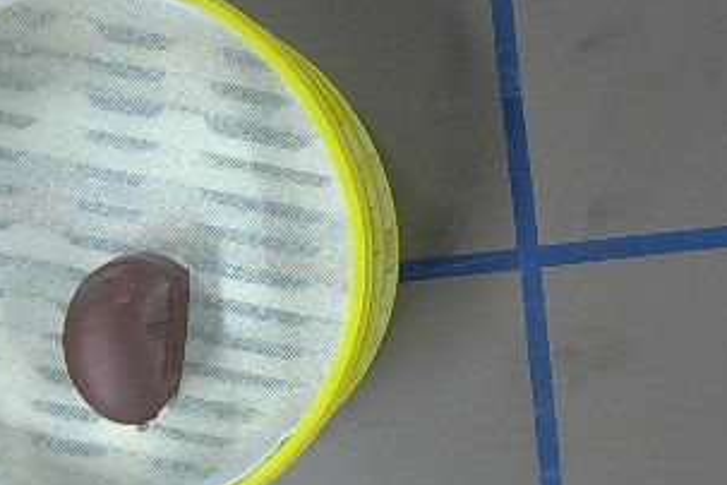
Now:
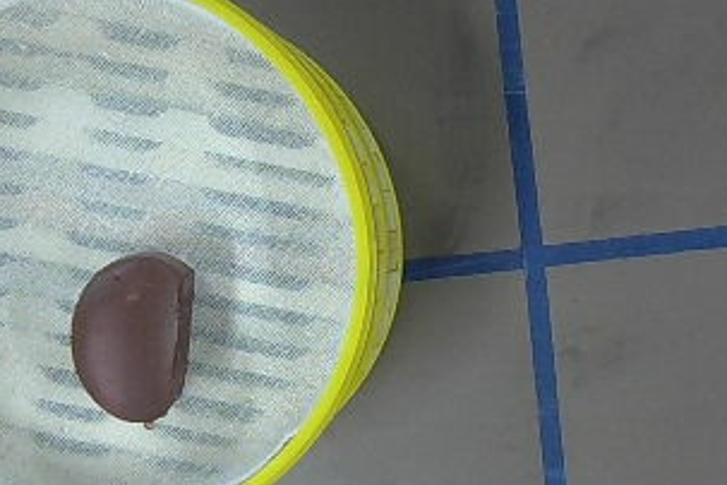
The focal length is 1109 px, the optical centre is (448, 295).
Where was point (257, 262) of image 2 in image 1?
[254, 263]
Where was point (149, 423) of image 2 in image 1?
[143, 425]
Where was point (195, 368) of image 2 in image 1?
[192, 368]
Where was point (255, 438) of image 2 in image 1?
[252, 438]
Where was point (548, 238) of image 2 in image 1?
[544, 239]
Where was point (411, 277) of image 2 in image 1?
[407, 277]
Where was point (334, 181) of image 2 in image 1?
[331, 182]
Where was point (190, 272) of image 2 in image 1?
[185, 273]
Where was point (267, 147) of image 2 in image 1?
[264, 148]
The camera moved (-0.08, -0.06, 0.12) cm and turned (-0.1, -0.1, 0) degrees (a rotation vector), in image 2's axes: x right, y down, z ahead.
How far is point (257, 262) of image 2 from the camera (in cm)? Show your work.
Same point in image 1: (254, 263)
Lens distortion: small
Without the rotation = (254, 263) rotated by (0.1, 0.1, 0) degrees = (256, 261)
Shift in x = 256 - 257 = -1 px, too small to triangulate
Estimated depth ≈ 44.1 cm
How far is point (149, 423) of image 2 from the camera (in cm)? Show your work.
Same point in image 1: (143, 425)
Lens distortion: small
Without the rotation = (143, 425) rotated by (0.1, 0.1, 0) degrees = (145, 423)
Shift in x = 145 - 149 = -4 px, too small to triangulate
Estimated depth ≈ 43.2 cm
